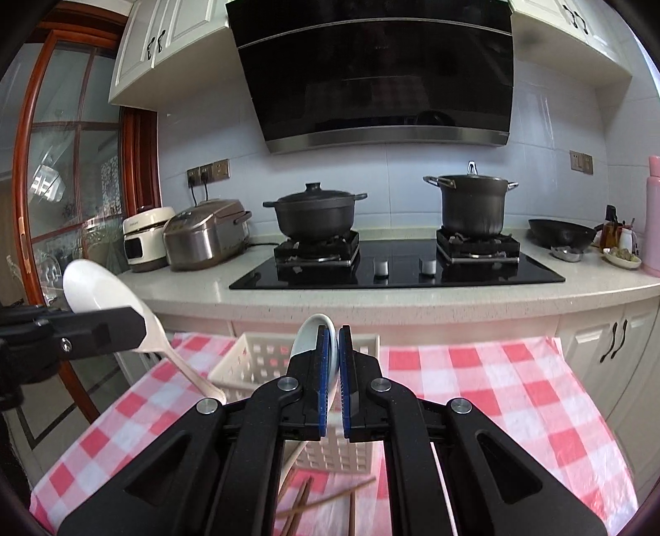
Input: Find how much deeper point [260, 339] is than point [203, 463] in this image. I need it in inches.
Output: 8.8 inches
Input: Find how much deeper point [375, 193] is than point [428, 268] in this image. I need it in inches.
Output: 17.6 inches
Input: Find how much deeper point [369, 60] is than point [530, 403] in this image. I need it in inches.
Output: 13.7 inches
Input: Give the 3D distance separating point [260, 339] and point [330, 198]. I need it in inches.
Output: 17.9 inches
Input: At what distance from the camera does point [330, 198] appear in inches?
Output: 25.0 inches
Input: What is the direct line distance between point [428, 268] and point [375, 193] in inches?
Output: 20.9 inches
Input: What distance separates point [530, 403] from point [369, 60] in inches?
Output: 36.5 inches
